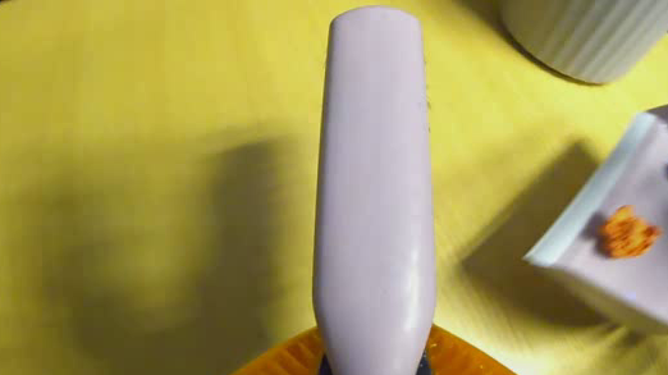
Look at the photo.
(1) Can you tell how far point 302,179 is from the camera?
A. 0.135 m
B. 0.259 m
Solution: B
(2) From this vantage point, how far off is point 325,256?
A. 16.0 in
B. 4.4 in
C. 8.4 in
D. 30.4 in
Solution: B
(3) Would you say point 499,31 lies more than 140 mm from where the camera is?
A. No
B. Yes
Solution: B
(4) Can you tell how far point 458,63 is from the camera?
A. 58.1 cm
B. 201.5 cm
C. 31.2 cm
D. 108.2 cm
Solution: C
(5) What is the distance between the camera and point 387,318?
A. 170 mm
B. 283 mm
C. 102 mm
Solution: C
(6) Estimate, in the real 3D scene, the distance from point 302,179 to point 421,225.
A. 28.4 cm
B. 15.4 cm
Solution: B
